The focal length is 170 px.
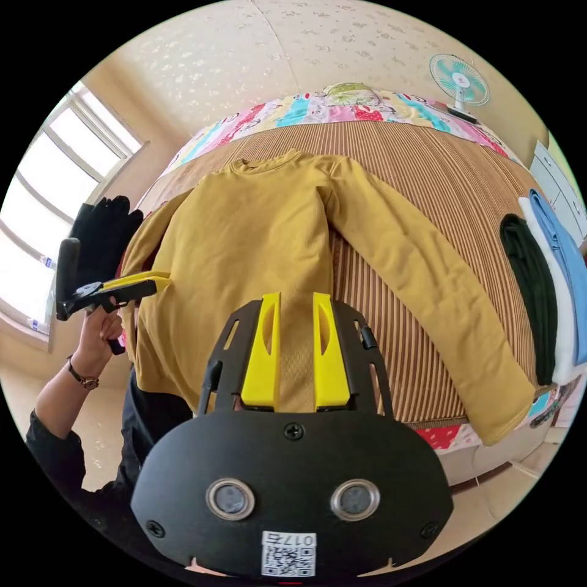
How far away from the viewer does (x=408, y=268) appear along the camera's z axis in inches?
7.90

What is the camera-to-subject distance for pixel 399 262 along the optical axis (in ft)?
0.674

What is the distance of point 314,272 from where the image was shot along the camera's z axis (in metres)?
0.213

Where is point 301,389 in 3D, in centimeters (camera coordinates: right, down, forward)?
(0.8, 10.6, 18.9)

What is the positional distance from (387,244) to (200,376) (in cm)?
34.0

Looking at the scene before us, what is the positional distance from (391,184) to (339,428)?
39.2 centimetres

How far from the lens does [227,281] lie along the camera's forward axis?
0.252 m

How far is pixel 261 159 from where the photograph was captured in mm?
408

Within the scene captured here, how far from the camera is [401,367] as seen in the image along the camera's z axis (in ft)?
0.564

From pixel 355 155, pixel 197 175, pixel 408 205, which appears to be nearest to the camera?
pixel 408 205

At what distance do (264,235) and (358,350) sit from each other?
25.1cm

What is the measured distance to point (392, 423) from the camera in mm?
44

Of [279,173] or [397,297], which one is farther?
[279,173]

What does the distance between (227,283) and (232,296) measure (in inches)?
0.92

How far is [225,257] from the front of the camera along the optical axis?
0.863 feet

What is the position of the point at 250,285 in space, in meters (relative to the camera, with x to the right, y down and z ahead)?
(-0.065, -0.022, 0.247)

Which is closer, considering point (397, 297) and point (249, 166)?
point (397, 297)

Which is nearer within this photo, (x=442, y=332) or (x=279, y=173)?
(x=442, y=332)

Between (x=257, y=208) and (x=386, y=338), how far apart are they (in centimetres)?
30.9

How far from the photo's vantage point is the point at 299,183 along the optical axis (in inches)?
11.56

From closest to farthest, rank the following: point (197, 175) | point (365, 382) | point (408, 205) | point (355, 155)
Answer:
point (365, 382) < point (408, 205) < point (355, 155) < point (197, 175)

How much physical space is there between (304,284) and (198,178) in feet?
2.098

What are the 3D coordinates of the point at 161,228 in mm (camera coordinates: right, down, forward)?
(-319, -171, 316)
